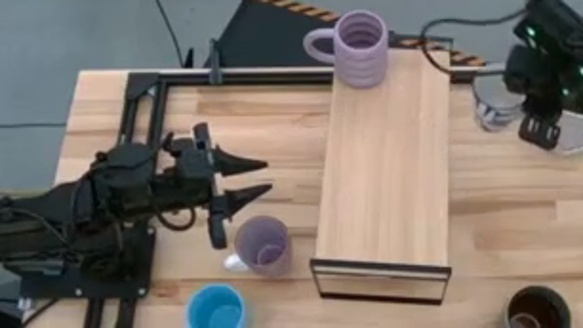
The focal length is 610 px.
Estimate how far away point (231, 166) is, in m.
0.891
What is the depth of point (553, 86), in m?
0.832
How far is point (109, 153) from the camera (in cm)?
77.0
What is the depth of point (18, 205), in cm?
79.0
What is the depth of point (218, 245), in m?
0.836
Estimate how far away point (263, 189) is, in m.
0.875
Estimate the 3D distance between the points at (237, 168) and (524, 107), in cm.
43.1
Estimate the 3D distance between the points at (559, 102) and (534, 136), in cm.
6.6
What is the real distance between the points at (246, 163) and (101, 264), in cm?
27.2
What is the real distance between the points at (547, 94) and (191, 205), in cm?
52.4
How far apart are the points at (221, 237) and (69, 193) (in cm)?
21.2
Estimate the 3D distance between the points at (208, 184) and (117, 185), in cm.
13.8
